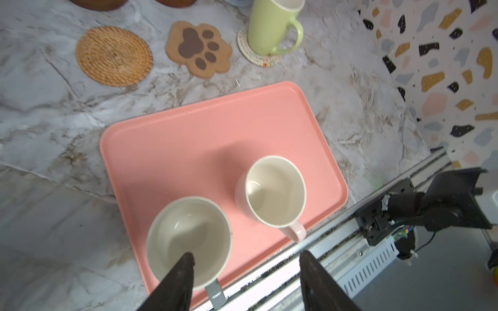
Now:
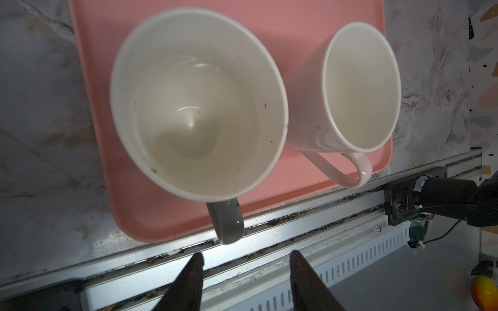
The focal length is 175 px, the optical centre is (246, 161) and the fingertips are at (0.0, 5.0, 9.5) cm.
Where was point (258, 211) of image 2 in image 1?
[250, 269]
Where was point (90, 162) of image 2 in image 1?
[132, 271]
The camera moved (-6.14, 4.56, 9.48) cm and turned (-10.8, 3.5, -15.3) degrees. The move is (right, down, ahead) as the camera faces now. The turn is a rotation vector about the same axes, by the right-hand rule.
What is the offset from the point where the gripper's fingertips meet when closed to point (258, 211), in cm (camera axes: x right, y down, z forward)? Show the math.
In image 1: (250, 269)
Lens distortion: small
Without the rotation = (250, 269) rotated by (10.8, -3.5, 15.3) degrees = (217, 225)
Shift in x = 217 - 258 = -41 px
Pixels from centre = 217 - 246 = -29 px
Depth = (focal length * move right - pixels from centre * move ahead) / shift = (175 * (-6.14) - (-29) * 9.48) / (-41) = (-1074.5 - (-274.92)) / (-41) = -799.58 / (-41) = 19.5 cm
Right of the camera ~ 1.3 cm
Down from the camera ~ 5.2 cm
From the fingertips = (right, down, depth) - fingertips = (1.3, 5.2, 19.5) - (0.0, 5.0, 9.5) = (1.3, 0.2, 10.0) cm
Between the fingers? no
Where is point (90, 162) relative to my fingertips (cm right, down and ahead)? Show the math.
In image 1: (132, 271)
Lens distortion: small, but non-square pixels can throw off triangulation
Depth ~ 14.5 cm
Right of the camera = (x - centre x) * depth / focal length = (90 - 246) * 14.5 / 175 = -12.9 cm
Down from the camera = (y - centre y) * depth / focal length = (162 - 161) * 14.5 / 175 = 0.1 cm
From the fingertips = (right, down, depth) - fingertips = (-12.9, 0.1, 14.5) - (0.0, 5.0, 9.5) = (-12.9, -4.9, 5.0) cm
Between the fingers? no
